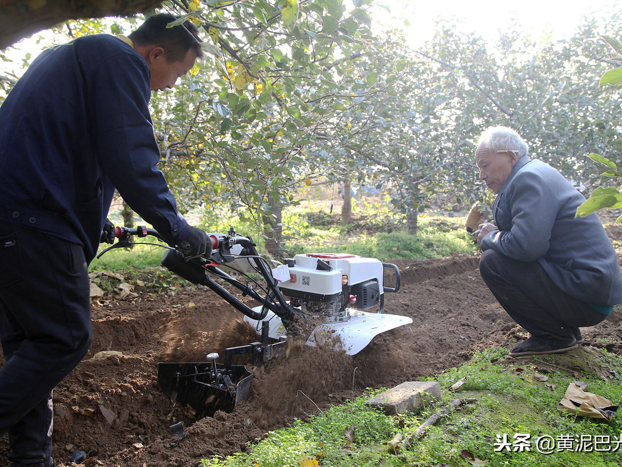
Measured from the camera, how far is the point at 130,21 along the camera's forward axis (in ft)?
14.2

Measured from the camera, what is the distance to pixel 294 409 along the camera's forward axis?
111 inches

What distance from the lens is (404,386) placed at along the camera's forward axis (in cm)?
283

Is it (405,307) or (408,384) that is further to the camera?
(405,307)

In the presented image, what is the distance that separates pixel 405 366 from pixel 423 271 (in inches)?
155

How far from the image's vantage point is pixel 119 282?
543cm

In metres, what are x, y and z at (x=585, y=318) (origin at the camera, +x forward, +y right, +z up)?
(3.30, 1.84, -0.57)

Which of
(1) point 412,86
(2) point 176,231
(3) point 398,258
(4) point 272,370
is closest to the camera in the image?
(2) point 176,231

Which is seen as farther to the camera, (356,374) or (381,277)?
(381,277)

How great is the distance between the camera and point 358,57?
475cm

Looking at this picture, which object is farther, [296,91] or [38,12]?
[296,91]

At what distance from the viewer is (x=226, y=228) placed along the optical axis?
917 centimetres

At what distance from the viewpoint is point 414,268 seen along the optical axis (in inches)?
290

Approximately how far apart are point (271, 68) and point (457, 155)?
3965 millimetres

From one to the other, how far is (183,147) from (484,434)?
154 inches

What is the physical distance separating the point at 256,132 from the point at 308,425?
261 cm

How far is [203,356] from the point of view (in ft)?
11.9

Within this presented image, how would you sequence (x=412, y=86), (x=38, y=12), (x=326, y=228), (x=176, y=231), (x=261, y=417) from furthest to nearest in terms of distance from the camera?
(x=326, y=228)
(x=412, y=86)
(x=261, y=417)
(x=176, y=231)
(x=38, y=12)

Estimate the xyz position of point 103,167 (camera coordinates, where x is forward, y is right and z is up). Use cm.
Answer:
(196, -86, 27)

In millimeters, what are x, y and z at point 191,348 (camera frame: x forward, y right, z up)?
(3712, -932, -888)

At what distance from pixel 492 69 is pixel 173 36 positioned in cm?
699

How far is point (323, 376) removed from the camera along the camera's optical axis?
121 inches

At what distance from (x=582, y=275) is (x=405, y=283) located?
3863mm
